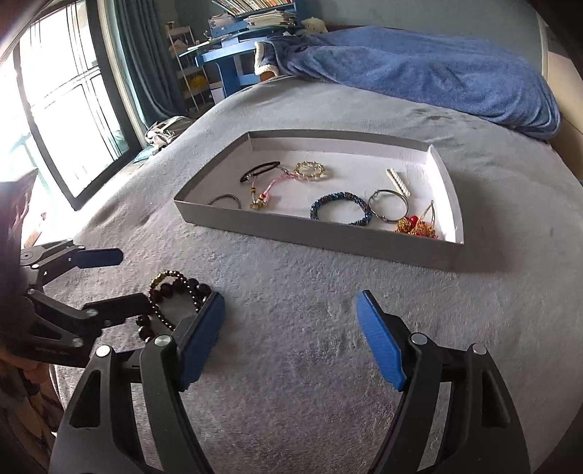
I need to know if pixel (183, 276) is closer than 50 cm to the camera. yes
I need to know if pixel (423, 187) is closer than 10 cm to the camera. no
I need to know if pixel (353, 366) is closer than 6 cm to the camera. no
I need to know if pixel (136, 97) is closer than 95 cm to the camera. no
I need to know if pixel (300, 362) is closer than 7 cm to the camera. no
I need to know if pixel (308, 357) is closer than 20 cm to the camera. yes
